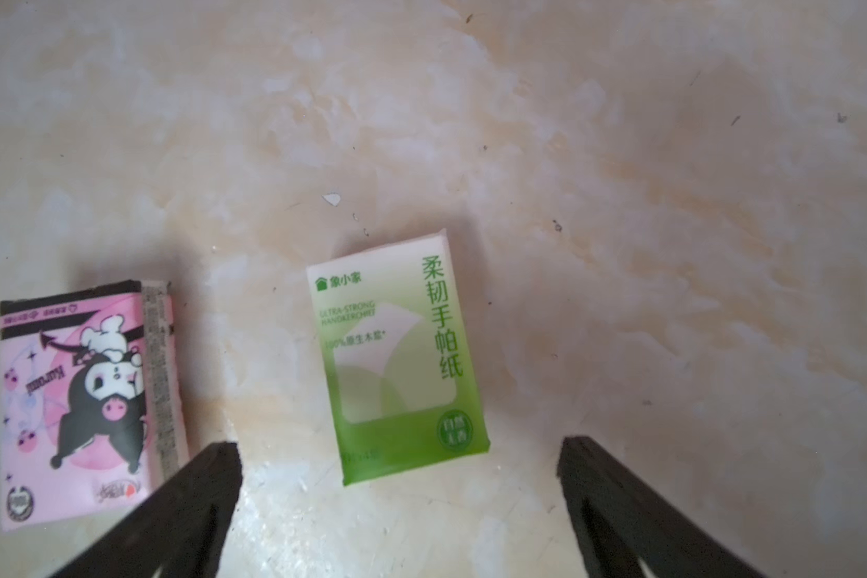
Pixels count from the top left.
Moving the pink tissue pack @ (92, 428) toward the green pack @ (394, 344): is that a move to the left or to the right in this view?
right

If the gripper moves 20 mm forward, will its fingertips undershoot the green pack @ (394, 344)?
yes

